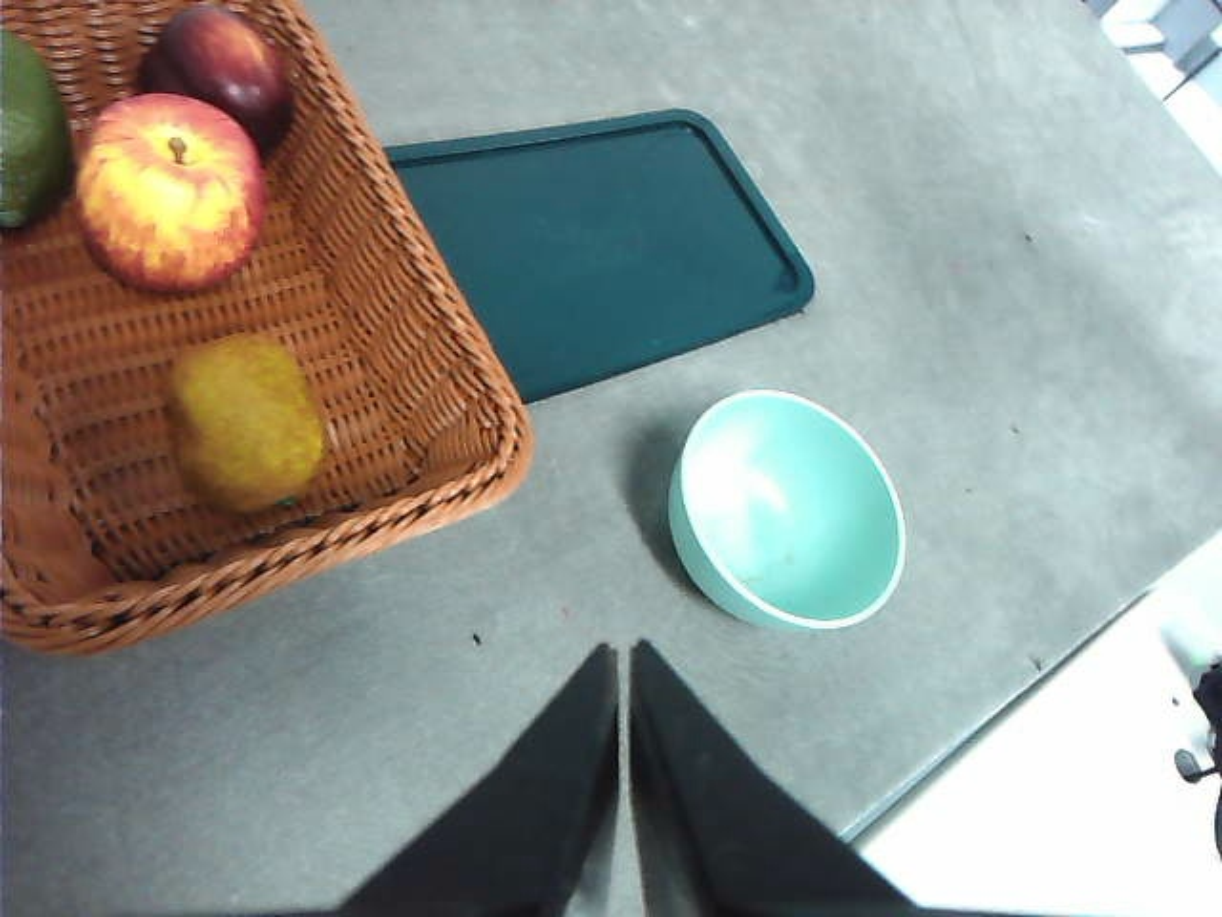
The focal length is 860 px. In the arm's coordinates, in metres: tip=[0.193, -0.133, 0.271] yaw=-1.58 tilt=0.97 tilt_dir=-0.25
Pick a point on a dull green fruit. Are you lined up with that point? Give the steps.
Dull green fruit: at (29, 130)
Going straight down, the gripper lands at: (405, 888)
Error right in the image ≈ -0.189 m
Error up in the image ≈ 0.249 m
Image right, in the arm's axes = (cos(yaw), sin(yaw)) = (cos(-1.58), sin(-1.58)) = (-0.009, -1.000)
Image up, in the arm's axes = (-sin(yaw), cos(yaw)) = (1.000, -0.009)
Move = error right × image right + error up × image up = -0.189 × (-0.009, -1.000) + 0.249 × (1.000, -0.009) = (0.251, 0.187) m
Goal = tip + move = (0.193, -0.133) + (0.251, 0.187) = (0.444, 0.054) m
Length of the move = √(0.251² + 0.187²) = 0.313 m
Lined up (within 0.02 m)? 0.313 ≥ 0.02, so no
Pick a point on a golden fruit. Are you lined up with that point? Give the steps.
Golden fruit: at (245, 423)
Going straight down, the gripper lands at: (405, 888)
Error right in the image ≈ -0.086 m
Error up in the image ≈ 0.143 m
Image right, in the arm's axes = (cos(yaw), sin(yaw)) = (cos(-1.58), sin(-1.58)) = (-0.009, -1.000)
Image up, in the arm's axes = (-sin(yaw), cos(yaw)) = (1.000, -0.009)
Move = error right × image right + error up × image up = -0.086 × (-0.009, -1.000) + 0.143 × (1.000, -0.009) = (0.144, 0.085) m
Goal = tip + move = (0.193, -0.133) + (0.144, 0.085) = (0.337, -0.048) m
Length of the move = √(0.144² + 0.085²) = 0.167 m
Lined up (within 0.02 m)? 0.167 ≥ 0.02, so no
